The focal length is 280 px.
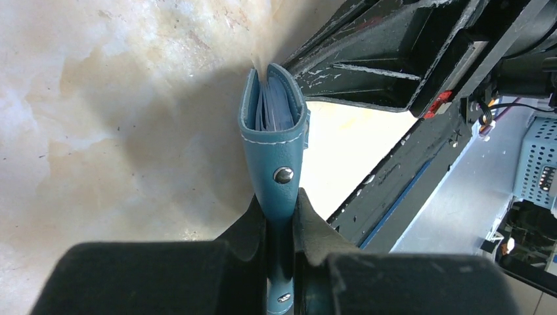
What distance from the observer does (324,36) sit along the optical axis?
144mm

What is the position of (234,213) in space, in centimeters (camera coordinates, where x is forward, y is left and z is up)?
(17.4, 3.0, -3.4)

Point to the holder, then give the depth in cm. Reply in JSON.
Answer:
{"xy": [276, 141], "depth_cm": 8.6}

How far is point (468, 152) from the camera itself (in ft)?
1.392

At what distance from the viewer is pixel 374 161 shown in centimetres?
26.5

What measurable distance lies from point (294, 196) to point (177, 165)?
7.0 centimetres

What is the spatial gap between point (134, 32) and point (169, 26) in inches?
0.58

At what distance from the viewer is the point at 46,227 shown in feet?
0.370

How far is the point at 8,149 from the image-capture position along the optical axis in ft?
0.325

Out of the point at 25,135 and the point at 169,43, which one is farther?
the point at 169,43

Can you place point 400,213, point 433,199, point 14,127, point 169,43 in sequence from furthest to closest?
1. point 433,199
2. point 400,213
3. point 169,43
4. point 14,127

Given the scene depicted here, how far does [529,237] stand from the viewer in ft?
14.661

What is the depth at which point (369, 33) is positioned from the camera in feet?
0.432

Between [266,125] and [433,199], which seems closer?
[266,125]

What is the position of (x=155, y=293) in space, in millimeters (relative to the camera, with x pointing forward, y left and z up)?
(30, 14, -15)

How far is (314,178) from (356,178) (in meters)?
0.055

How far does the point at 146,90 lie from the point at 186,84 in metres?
0.018

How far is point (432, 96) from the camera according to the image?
152 mm
